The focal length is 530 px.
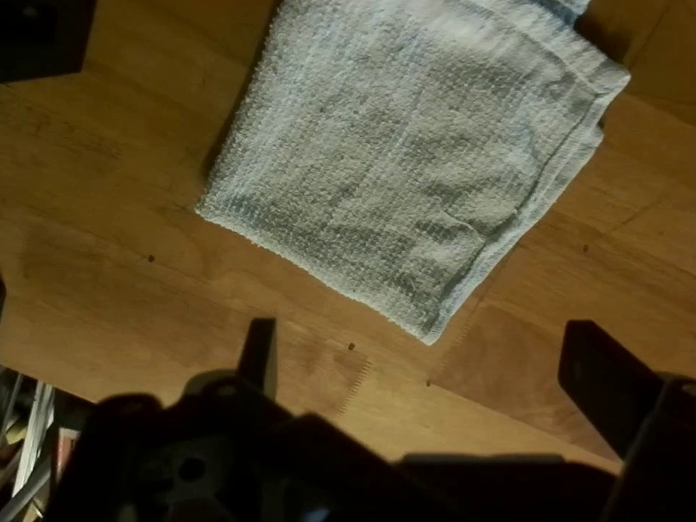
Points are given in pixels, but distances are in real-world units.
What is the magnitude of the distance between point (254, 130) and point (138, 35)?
0.090 meters

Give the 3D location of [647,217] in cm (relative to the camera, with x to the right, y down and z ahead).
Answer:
(18.6, -2.7, 34.3)

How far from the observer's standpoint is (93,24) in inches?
12.49

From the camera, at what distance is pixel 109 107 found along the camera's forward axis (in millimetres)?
338

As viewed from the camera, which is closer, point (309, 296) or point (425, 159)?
point (425, 159)

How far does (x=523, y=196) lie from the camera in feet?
1.086

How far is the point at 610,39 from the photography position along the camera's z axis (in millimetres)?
303

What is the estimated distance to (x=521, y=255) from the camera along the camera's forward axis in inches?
14.18

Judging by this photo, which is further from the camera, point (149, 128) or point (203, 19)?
point (149, 128)

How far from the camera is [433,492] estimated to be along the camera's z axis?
78 mm

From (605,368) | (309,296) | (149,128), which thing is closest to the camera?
(605,368)

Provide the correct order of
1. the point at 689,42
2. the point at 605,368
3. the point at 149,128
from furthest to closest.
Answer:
the point at 149,128 > the point at 689,42 > the point at 605,368

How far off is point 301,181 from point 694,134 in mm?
232

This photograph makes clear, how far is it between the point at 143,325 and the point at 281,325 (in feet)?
0.358

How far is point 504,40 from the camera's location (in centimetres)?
29.6

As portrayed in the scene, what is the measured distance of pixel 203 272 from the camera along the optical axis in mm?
383

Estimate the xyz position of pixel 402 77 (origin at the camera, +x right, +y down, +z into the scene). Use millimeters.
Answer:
(31, -106, 311)

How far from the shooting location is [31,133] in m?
0.349

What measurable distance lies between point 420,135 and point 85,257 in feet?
0.839

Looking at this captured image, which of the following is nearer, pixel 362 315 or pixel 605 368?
pixel 605 368

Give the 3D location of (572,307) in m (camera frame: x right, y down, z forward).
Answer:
(0.153, 0.032, 0.373)

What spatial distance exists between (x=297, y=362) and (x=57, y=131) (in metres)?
0.235

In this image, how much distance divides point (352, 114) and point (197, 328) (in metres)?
0.201
